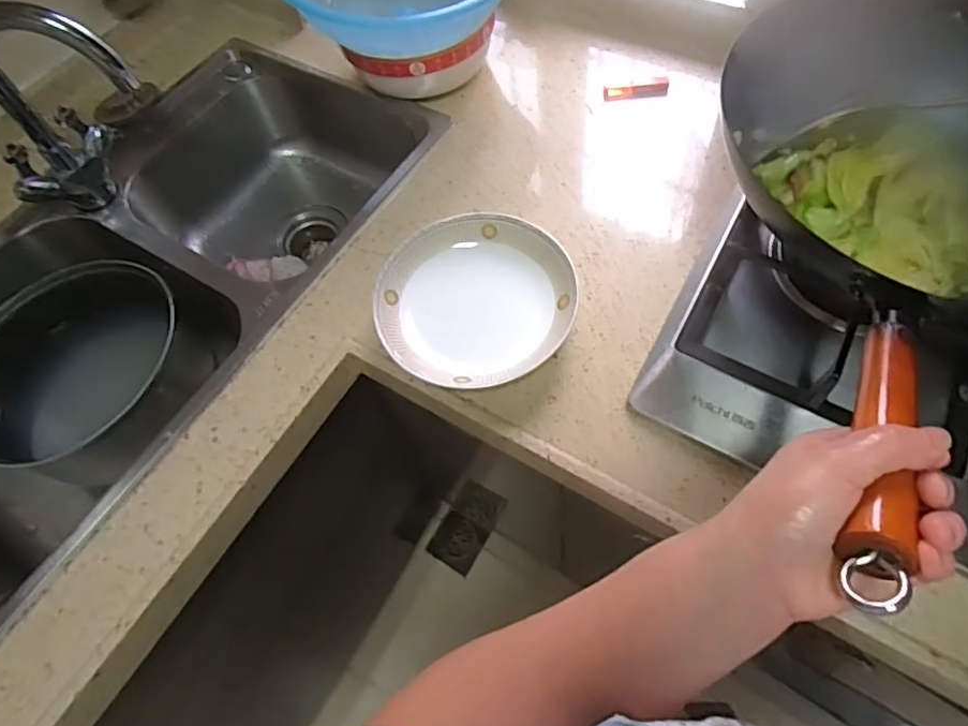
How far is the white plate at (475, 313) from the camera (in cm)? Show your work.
Edges: (372, 301), (577, 301)
True size ≈ 19.6 cm
Apparent size = 577 - 372 = 205 px
Focal length ≈ 620 px
Distance from the camera = focal length × true size / apparent size = 620 × 19.6 / 205 = 59.3 cm
